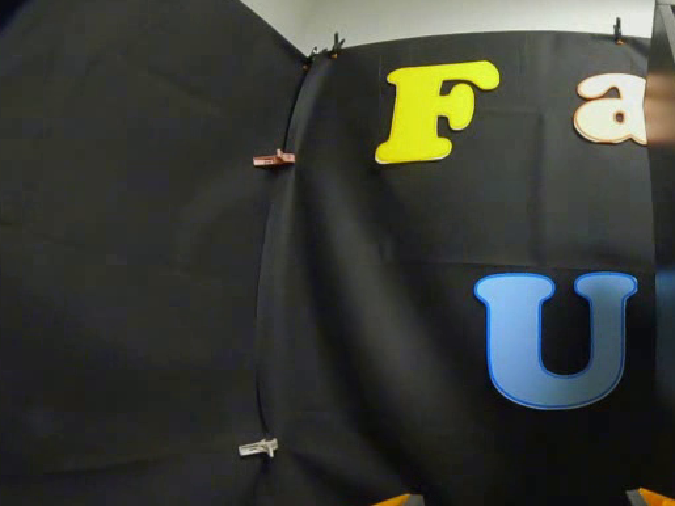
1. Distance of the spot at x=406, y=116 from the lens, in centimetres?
about 94.4cm
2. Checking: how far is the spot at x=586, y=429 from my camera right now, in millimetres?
about 618mm
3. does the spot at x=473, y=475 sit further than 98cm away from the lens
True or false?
false
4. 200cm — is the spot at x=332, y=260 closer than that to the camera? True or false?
true
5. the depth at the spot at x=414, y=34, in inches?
about 41.2in
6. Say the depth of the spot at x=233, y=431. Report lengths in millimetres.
about 825mm
